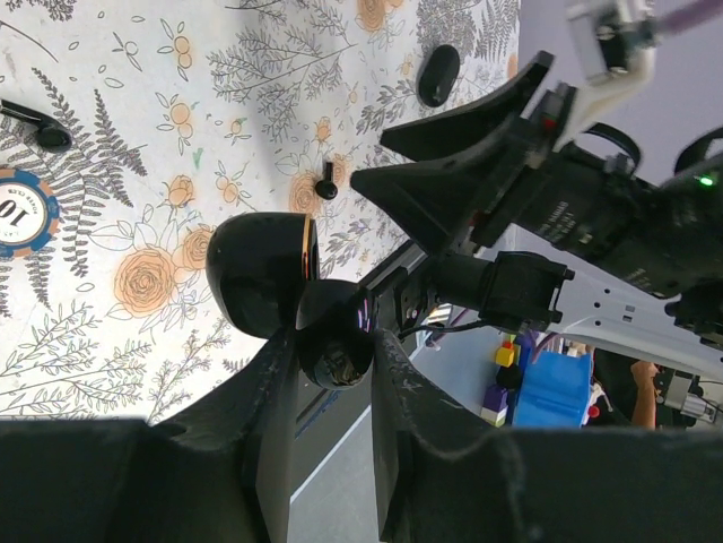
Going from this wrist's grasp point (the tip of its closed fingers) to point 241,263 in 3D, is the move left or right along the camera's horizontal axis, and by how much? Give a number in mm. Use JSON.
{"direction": "left", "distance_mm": 22}

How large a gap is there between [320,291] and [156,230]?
7.49 inches

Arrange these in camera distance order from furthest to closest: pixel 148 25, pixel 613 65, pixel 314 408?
pixel 314 408 → pixel 148 25 → pixel 613 65

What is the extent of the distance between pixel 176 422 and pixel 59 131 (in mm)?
190

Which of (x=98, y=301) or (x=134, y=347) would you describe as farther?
(x=134, y=347)

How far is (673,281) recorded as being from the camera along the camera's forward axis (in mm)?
277

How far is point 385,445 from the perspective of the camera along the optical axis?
3.66 inches

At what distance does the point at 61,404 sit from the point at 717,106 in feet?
2.56

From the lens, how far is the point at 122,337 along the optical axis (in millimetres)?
273

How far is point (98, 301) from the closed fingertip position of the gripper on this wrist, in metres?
0.17

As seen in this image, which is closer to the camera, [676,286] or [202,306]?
[676,286]

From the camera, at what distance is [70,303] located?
0.24 meters

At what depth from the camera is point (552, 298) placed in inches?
20.65

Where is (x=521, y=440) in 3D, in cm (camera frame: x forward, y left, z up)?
(3.5, -1.1, -1.2)

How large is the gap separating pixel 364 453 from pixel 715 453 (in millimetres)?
559

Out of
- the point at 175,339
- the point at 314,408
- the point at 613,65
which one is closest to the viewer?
the point at 613,65

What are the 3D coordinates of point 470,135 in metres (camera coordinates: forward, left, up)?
(0.329, -0.073, 0.091)

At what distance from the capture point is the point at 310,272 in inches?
5.01

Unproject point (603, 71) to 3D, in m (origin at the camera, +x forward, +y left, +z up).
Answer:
(0.229, -0.112, 0.092)

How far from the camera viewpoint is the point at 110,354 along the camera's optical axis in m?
0.27

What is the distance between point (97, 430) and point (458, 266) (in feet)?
1.86

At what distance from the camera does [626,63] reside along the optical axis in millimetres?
223

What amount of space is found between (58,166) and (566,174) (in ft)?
0.86

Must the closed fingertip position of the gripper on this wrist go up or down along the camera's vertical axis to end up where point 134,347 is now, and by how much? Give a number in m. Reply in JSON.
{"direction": "down", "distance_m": 0.025}

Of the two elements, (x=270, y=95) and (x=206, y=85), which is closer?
(x=206, y=85)

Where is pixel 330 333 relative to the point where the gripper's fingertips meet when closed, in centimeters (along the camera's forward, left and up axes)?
(-2.5, -0.1, 0.5)

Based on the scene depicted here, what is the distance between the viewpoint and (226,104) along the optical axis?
0.30 meters
